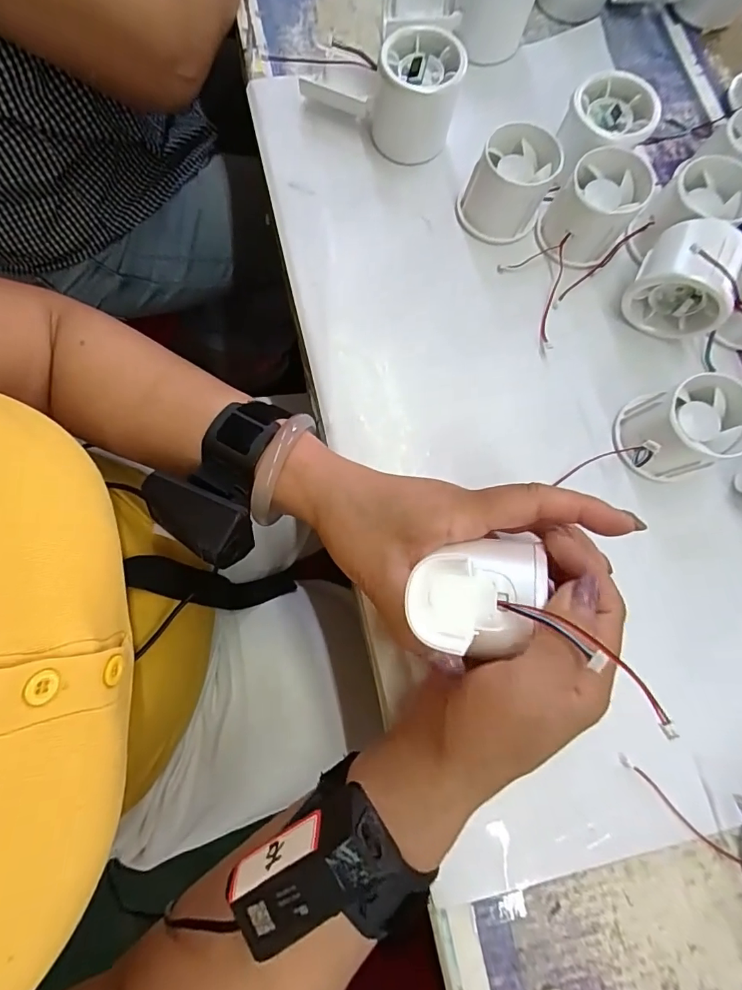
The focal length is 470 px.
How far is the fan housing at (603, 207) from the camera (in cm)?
32.1
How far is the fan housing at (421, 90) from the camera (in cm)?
33.5
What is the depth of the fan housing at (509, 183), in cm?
32.7
